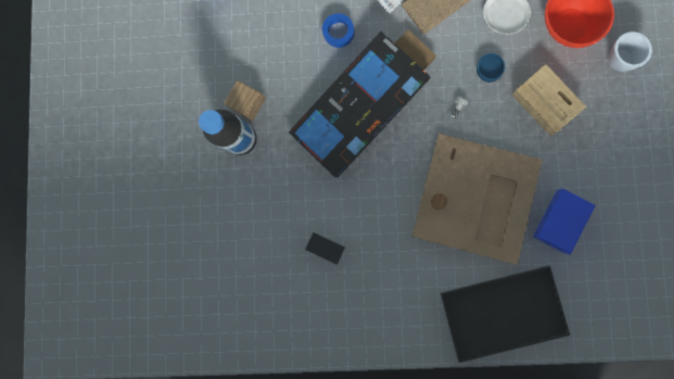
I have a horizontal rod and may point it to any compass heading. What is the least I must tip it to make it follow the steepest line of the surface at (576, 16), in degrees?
1

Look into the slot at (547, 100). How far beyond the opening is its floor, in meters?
0.005

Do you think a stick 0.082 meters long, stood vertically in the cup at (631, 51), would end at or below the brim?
no

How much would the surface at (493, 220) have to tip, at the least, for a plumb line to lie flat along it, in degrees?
90

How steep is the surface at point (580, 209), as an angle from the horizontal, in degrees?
0

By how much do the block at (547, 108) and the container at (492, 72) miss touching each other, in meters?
0.032

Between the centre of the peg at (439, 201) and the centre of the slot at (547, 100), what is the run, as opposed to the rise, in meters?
0.216

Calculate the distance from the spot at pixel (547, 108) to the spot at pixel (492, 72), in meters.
0.104

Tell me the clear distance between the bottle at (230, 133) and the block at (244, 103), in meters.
0.008

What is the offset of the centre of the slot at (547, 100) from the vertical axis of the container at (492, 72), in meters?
0.097

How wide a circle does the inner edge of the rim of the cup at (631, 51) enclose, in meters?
0.044

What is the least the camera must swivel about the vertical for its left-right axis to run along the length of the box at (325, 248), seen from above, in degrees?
25

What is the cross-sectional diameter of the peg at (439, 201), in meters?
0.024

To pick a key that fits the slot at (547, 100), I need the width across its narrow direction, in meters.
0.012

